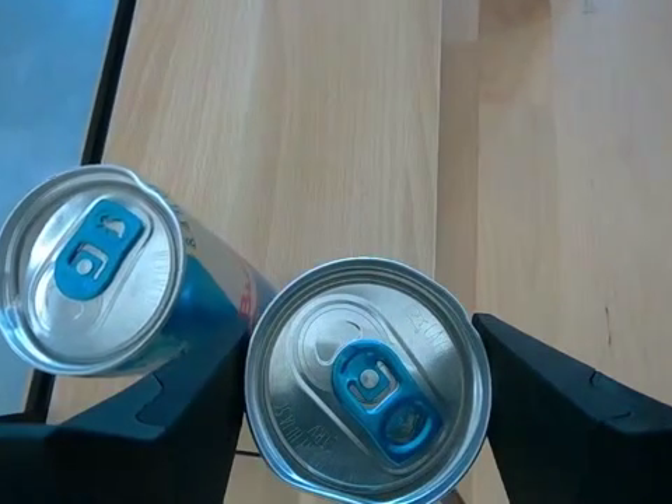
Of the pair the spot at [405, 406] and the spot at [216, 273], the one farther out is the spot at [216, 273].
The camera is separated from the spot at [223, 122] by 0.264 meters.
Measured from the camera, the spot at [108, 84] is 0.297 meters away.
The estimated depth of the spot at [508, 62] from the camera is 0.315 meters.
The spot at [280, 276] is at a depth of 0.239 meters.
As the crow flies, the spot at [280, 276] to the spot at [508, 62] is 0.217 meters.
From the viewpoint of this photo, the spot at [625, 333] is 0.266 meters away.
